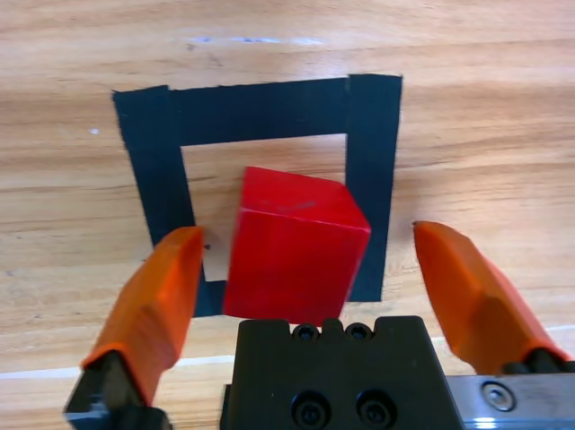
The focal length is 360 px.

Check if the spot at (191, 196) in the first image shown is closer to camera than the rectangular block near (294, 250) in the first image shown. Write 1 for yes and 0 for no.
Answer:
0
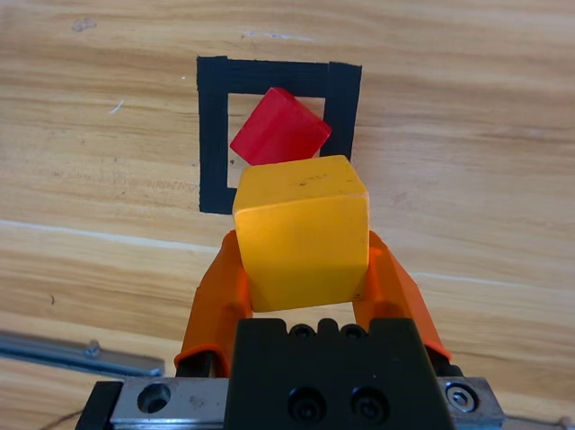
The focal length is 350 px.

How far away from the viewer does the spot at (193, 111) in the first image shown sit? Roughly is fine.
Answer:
Close to 0.13 metres.
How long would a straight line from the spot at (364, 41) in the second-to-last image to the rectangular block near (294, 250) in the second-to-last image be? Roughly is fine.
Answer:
0.08 metres or so.
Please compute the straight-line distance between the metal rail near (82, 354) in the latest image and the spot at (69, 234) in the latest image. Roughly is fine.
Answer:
It's about 0.11 metres.
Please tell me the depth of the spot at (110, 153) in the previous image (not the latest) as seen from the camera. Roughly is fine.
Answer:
I'd say 0.13 metres.
